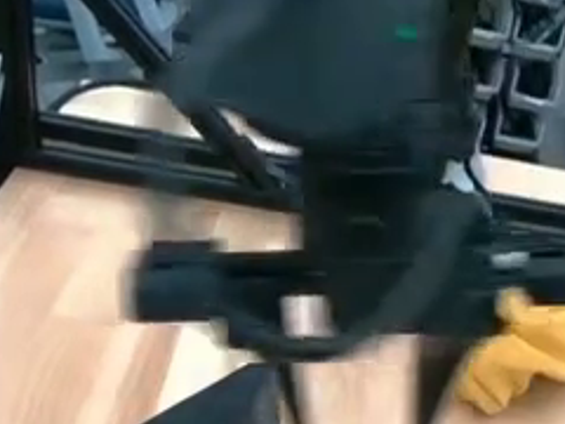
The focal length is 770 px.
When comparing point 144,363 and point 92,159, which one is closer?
point 144,363

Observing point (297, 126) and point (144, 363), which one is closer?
point (297, 126)

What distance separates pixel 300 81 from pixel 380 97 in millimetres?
21

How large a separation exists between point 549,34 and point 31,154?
1.820m

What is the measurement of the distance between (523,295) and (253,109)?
0.147 metres

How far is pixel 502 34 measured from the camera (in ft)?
7.149

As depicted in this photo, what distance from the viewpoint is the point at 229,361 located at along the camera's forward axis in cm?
56.5

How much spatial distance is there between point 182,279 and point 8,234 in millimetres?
410

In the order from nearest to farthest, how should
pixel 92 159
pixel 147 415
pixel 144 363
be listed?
pixel 147 415 → pixel 144 363 → pixel 92 159

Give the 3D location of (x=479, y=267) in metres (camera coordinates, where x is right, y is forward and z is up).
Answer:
(0.065, 0.246, -0.018)

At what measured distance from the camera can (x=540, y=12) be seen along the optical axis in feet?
7.087

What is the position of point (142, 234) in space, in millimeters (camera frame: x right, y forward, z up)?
(-114, 675, -20)

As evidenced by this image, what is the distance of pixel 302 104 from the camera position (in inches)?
8.05

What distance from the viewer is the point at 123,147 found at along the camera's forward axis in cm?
75.6

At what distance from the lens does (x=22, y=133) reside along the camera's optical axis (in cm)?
71.6

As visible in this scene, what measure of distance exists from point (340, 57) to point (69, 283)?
18.05 inches

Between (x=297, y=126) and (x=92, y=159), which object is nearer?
(x=297, y=126)

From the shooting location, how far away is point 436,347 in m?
0.310

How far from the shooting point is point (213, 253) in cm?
30.3

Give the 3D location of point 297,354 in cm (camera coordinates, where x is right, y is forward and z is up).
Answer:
(0.6, 27.9, -5.2)

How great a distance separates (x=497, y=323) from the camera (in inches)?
11.68

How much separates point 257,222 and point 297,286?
41.7 centimetres

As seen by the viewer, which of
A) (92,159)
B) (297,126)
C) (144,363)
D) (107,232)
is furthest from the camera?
(92,159)
